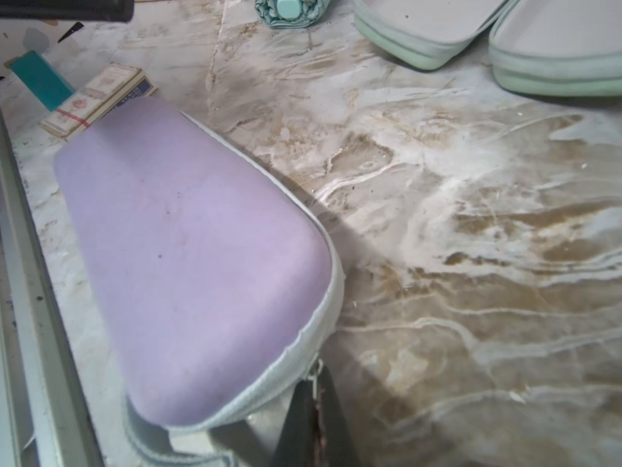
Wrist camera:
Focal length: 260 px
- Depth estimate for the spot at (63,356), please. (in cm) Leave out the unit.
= 14.5
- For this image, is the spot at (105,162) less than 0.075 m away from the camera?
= no
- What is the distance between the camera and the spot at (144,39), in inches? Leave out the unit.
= 12.9
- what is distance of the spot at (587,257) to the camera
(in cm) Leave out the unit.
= 10.3
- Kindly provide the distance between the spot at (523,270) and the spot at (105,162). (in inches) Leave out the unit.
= 8.1
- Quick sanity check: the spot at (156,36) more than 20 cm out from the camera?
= yes
